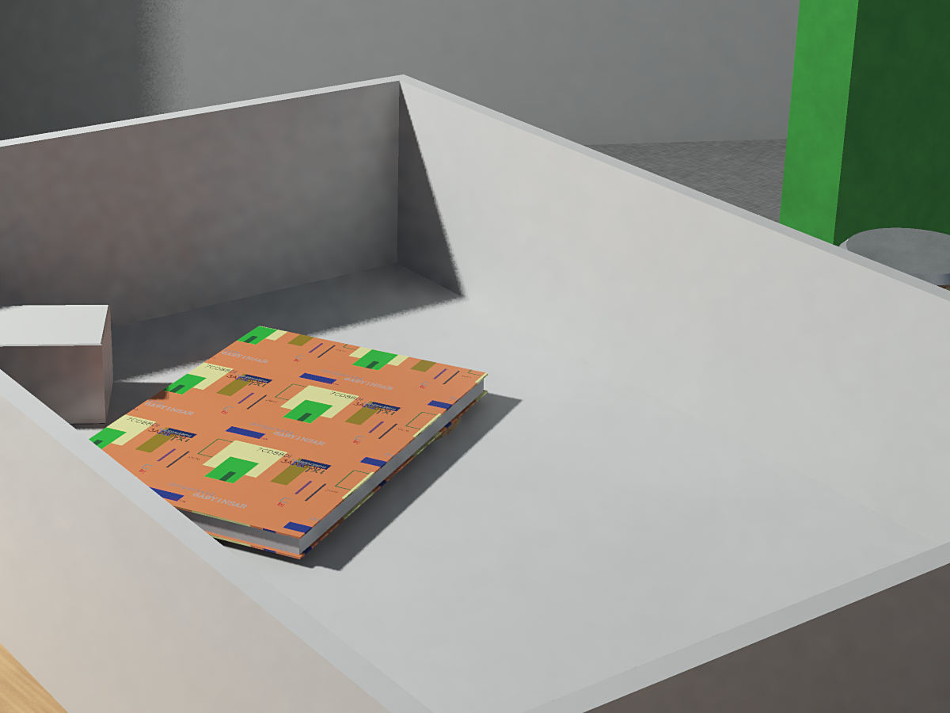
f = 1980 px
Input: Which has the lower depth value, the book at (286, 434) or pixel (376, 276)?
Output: the book at (286, 434)
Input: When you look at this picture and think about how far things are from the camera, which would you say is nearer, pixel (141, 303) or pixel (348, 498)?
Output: pixel (348, 498)
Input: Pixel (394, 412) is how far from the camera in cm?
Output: approximately 100.0 cm
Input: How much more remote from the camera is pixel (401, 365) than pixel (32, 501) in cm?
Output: approximately 29.5 cm
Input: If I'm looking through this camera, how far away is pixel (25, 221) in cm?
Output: approximately 107.5 cm
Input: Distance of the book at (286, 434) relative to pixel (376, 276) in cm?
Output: approximately 26.2 cm
